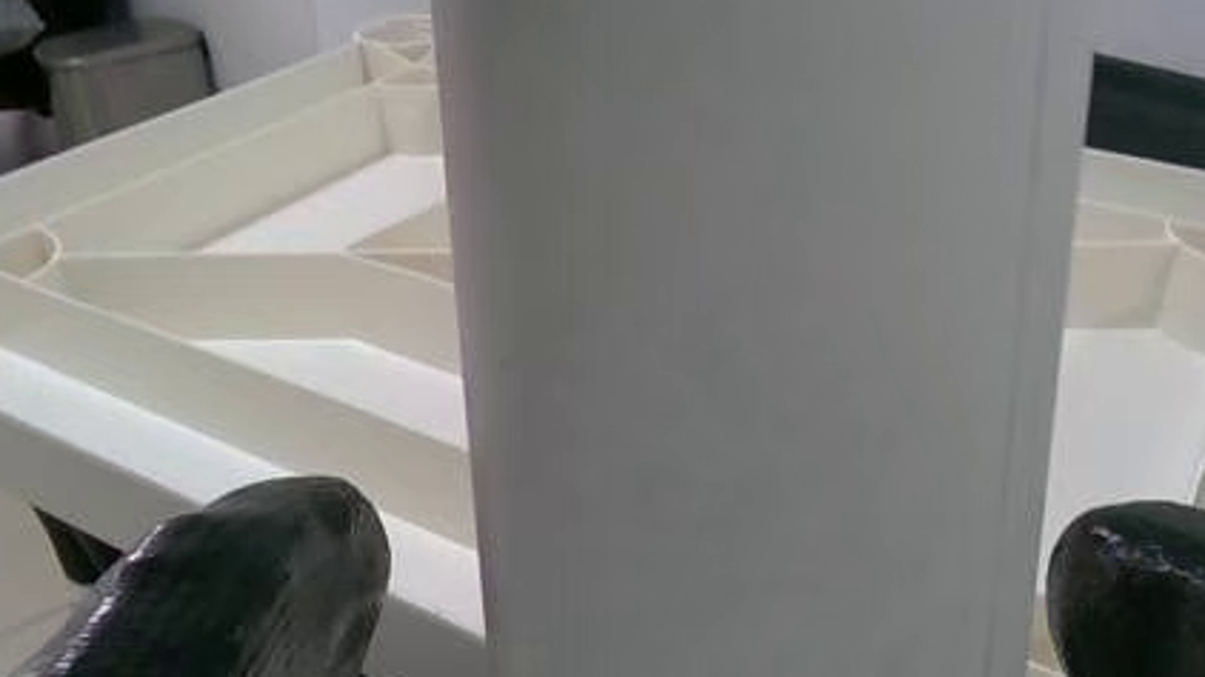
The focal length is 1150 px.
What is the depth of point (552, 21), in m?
0.063
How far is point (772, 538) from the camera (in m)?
0.072
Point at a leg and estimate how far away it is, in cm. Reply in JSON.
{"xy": [749, 412], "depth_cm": 6.9}
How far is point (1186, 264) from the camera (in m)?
0.387
